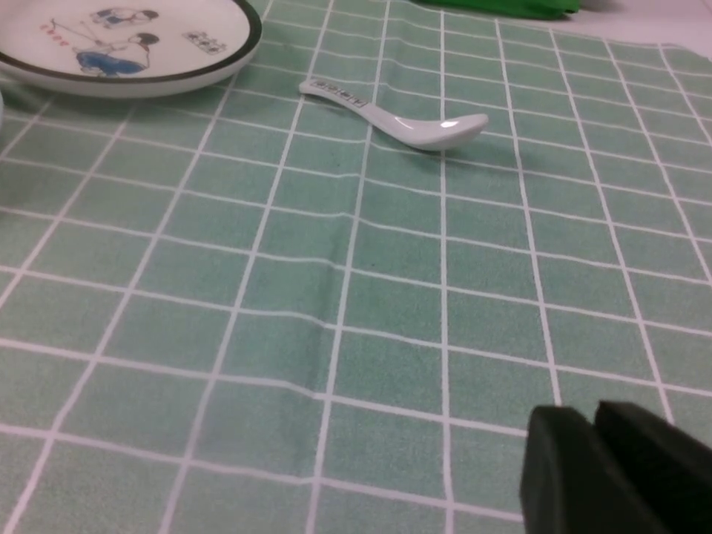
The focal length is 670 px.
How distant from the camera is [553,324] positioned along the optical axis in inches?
13.10

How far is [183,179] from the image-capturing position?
371mm

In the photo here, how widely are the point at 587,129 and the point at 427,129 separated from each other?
0.443 feet

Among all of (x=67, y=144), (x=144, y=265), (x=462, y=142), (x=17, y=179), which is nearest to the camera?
(x=144, y=265)

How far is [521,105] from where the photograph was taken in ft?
1.628

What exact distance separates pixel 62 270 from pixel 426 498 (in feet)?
0.625

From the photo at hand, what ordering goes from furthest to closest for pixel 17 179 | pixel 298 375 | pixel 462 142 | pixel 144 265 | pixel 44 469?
1. pixel 462 142
2. pixel 17 179
3. pixel 144 265
4. pixel 298 375
5. pixel 44 469

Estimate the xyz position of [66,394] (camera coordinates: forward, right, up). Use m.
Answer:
(0.259, -0.113, -0.049)

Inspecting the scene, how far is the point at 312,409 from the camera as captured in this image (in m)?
0.272

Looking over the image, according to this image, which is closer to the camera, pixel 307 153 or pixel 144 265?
pixel 144 265

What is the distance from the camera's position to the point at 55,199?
0.342m

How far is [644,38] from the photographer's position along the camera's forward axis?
62.6cm

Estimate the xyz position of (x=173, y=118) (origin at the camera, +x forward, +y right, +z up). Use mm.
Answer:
(414, -112, 92)

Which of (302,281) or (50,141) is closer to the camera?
(302,281)

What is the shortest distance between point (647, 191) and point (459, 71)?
0.171 meters

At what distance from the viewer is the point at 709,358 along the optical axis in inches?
13.05

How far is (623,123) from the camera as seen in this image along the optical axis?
500 mm

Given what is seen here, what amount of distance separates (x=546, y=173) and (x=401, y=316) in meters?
0.172

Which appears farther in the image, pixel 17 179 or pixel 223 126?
pixel 223 126

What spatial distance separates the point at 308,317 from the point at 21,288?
0.127 m

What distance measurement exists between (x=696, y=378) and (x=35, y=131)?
1.218 ft

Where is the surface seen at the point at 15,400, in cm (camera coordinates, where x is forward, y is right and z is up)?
(25.4, -12.9, -5.1)

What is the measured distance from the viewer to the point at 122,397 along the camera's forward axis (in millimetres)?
262
